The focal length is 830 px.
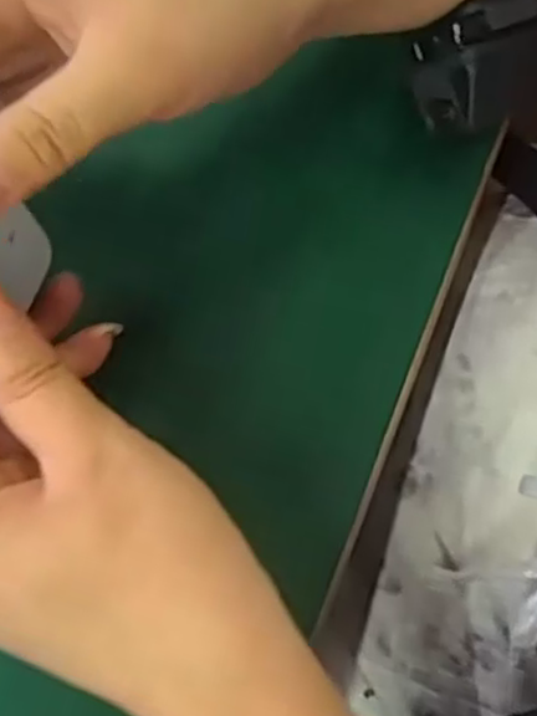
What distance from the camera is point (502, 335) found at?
33.6 centimetres

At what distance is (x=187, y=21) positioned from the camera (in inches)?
7.32

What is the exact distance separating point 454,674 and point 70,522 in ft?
0.640

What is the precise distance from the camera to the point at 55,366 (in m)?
0.203

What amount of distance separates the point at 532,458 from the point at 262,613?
0.150 meters

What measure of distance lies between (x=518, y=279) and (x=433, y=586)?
0.120m

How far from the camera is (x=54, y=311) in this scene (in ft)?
0.780

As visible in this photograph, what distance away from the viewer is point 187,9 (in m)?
0.185

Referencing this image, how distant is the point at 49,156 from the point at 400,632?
9.47 inches

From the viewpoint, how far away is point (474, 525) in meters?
0.323

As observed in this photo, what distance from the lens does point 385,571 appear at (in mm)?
354

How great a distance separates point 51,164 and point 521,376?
8.03 inches

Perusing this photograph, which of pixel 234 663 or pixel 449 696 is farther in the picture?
pixel 449 696

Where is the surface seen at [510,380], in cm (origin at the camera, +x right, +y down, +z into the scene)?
(8.7, 0.6, 32.5)

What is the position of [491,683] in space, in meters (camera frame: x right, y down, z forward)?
(0.074, 0.108, 0.322)

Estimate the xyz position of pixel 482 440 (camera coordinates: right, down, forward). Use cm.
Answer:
(7.6, 2.8, 32.7)

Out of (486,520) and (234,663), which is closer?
(234,663)

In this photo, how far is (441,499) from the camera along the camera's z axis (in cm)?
33.7

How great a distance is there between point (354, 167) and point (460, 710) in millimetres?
198

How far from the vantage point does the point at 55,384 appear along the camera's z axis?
0.200 meters
